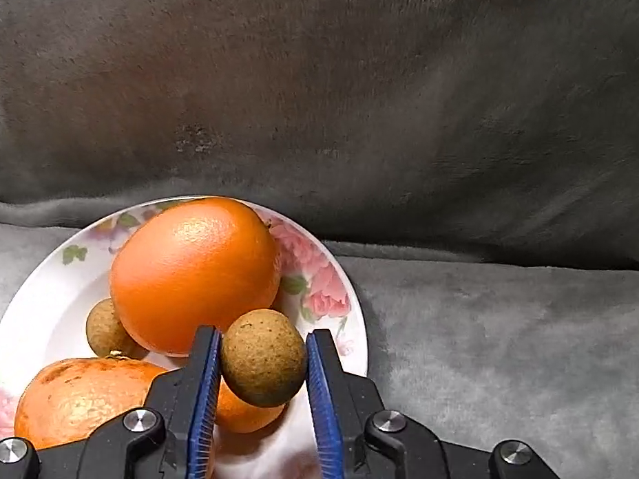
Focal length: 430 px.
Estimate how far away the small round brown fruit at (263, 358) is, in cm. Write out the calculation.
Real size ≈ 2.7 cm
Edges: (263, 309), (263, 407)
Size in the image = 407 - 309 = 98 px
Depth = focal length * real size / size in the image = 430 * 2.7 / 98 = 11.8 cm
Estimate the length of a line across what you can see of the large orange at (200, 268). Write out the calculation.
Real size ≈ 7.2 cm
Edges: (118, 316), (267, 229)
Size in the image = sqrt((267 - 118)^2 + (316 - 229)^2) = 173 px
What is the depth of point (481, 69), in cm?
13.8
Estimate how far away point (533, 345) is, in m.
0.165
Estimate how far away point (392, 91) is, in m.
0.160
